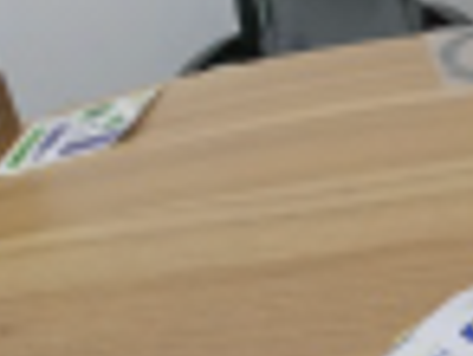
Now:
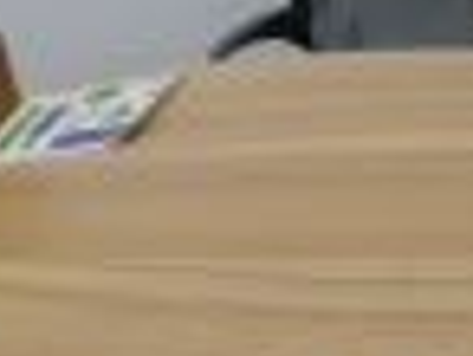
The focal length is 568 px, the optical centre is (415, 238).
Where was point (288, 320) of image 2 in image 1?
[265, 223]
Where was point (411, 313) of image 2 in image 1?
[351, 206]
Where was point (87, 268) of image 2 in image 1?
[110, 222]
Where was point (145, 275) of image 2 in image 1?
[157, 217]
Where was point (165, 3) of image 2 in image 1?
[124, 44]
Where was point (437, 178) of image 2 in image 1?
[367, 126]
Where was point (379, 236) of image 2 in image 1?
[326, 166]
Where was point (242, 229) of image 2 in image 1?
[226, 178]
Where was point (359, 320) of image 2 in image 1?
[315, 215]
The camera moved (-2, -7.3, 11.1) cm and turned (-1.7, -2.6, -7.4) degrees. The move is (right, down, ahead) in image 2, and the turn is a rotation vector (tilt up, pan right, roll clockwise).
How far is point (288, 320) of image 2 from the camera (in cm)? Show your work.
Same point in image 1: (265, 223)
Lens distortion: small
Corrected for the turn = (265, 223) rotated by (1.7, 2.6, 7.4) degrees = (296, 189)
Disparity in y = 189 − 320 = -131 px
Pixels from centre = 189 − 238 = -49 px
Depth = (focal length × move down − pixels from centre × move ahead) ÷ disparity = (568 × (-7.3) − (-49) × 11.1) ÷ (-131) = (-4146.4 − (-543.9)) ÷ (-131) = -3602.5 ÷ (-131) = 27.5 cm
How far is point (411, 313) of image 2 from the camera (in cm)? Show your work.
Same point in image 1: (351, 206)
Lens distortion: small
Corrected for the turn = (351, 206) rotated by (1.7, 2.6, 7.4) degrees = (383, 183)
Disparity in y = 183 − 313 = -130 px
Pixels from centre = 183 − 238 = -55 px
Depth = (focal length × move down − pixels from centre × move ahead) ÷ disparity = (568 × (-7.3) − (-55) × 11.1) ÷ (-130) = (-4146.4 − (-610.5)) ÷ (-130) = -3535.9 ÷ (-130) = 27.2 cm
